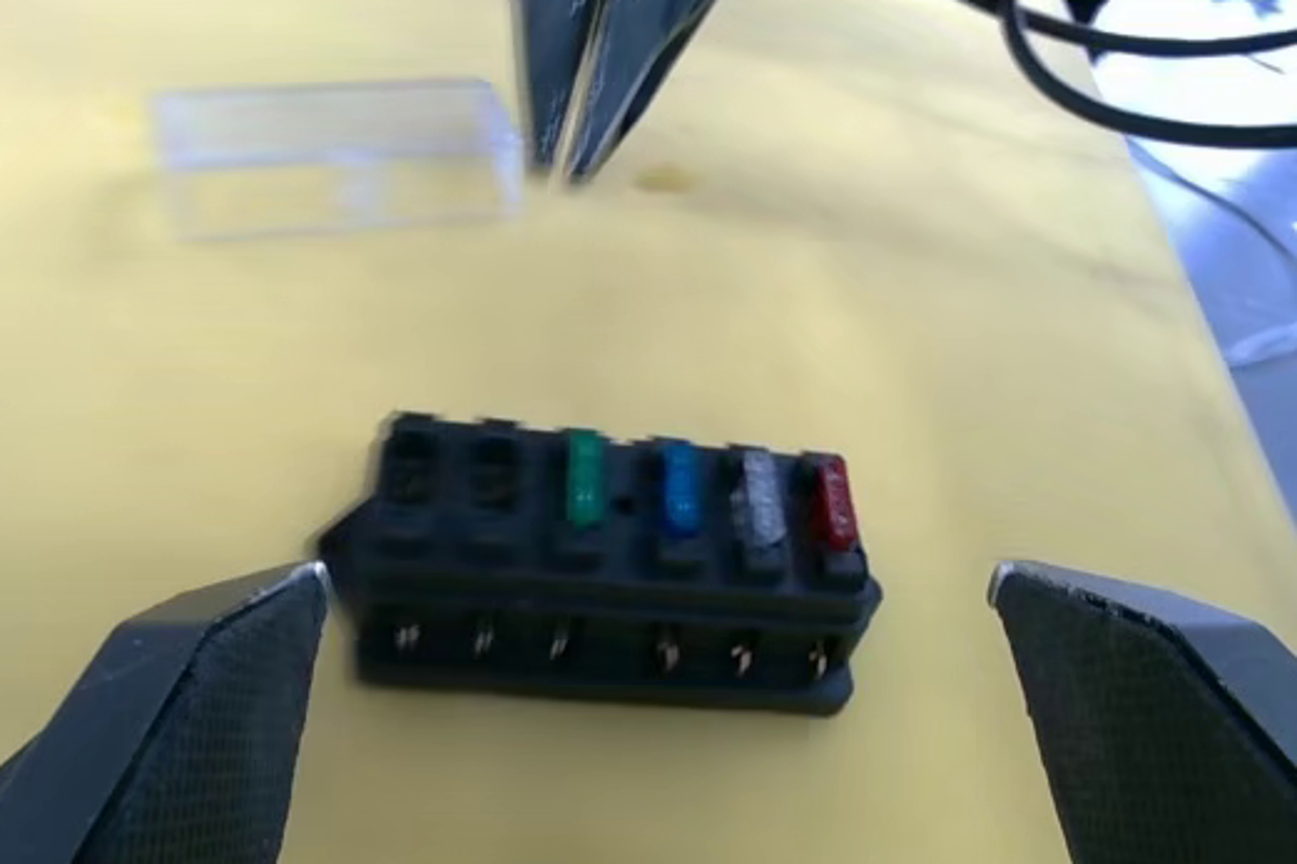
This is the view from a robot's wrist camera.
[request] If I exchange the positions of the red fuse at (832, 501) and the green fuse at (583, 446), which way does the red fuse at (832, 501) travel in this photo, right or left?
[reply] left
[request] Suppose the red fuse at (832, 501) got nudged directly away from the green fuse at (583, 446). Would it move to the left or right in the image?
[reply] right
